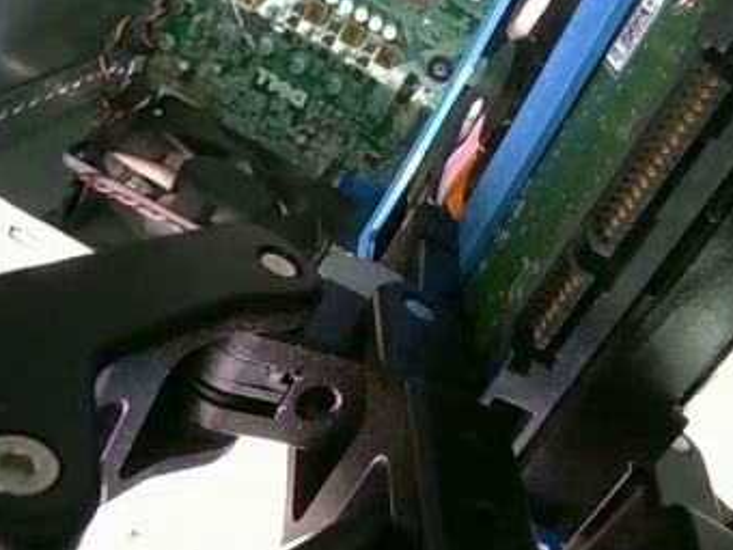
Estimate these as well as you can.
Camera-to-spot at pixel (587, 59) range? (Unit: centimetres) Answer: 13.1 centimeters
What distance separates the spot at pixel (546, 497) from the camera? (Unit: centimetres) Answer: 12.1 centimeters
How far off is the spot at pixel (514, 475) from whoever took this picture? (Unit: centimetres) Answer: 9.0 centimeters
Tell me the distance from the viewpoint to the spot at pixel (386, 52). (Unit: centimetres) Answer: 39.9 centimeters
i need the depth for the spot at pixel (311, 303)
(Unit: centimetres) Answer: 11.4 centimeters
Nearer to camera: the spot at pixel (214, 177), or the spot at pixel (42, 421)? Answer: the spot at pixel (42, 421)
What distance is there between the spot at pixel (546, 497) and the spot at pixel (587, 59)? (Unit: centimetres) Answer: 6.6 centimeters
